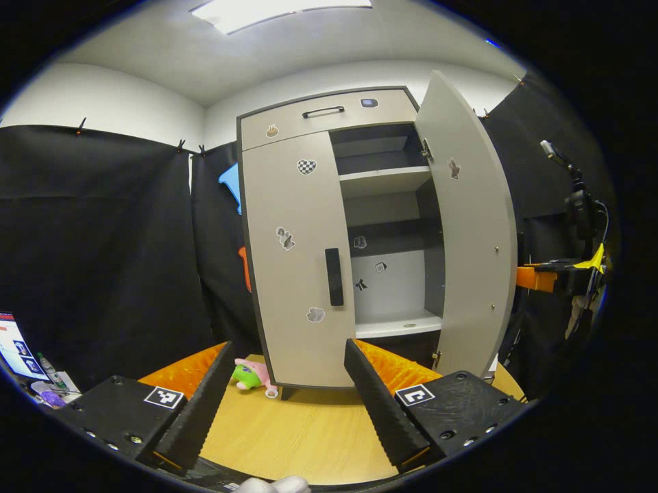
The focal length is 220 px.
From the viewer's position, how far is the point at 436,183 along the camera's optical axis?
1.458 feet

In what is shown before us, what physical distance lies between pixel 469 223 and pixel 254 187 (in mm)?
490

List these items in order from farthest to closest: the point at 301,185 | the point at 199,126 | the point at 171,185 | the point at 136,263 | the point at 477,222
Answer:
the point at 199,126
the point at 171,185
the point at 136,263
the point at 301,185
the point at 477,222

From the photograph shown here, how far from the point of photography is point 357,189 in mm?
608

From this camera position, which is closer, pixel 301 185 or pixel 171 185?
pixel 301 185

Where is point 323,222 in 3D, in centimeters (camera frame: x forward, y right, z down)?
(49.6, -1.2, -6.3)

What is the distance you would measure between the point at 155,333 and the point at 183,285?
324mm

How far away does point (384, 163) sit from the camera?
2.390ft

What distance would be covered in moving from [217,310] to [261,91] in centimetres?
200.9

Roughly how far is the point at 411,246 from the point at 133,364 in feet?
4.261

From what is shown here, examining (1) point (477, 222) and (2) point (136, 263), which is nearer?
(1) point (477, 222)

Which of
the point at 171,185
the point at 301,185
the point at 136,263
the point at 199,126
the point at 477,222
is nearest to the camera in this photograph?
the point at 477,222

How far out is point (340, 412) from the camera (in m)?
0.497

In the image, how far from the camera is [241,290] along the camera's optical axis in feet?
3.415

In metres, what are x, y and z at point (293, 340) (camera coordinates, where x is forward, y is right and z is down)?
(0.527, -0.087, 0.284)

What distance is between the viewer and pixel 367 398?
0.293ft

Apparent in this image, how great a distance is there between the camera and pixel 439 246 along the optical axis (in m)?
0.550

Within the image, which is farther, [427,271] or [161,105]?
[161,105]

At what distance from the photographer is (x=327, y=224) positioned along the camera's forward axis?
0.495m

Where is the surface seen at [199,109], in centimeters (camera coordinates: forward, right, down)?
(142.5, -114.2, -151.2)

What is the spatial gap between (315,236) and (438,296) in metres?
0.412

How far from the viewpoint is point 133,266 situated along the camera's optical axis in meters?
0.675

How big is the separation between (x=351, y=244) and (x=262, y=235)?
34.6 centimetres
